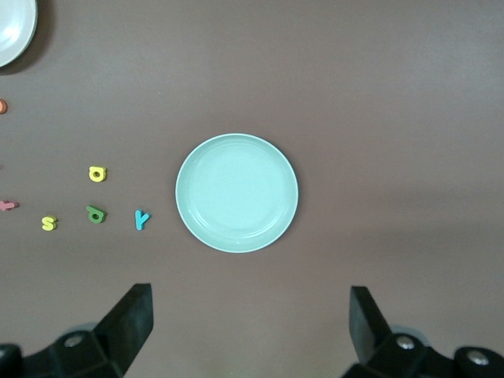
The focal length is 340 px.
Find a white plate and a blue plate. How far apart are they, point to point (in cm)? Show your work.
White plate: pixel (16, 4), depth ≈ 51.5 cm
Blue plate: pixel (236, 183), depth ≈ 56.3 cm
Difference in the image plane ≈ 43.4 cm
Depth difference = 56.3 − 51.5 = 4.8 cm
Straight-line distance = √(difference in the image plane² + depth difference²) = √(43.4² + 4.8²) = 43.7 cm
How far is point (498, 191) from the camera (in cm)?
56.7
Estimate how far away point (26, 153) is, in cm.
56.1
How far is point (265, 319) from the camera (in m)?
0.61
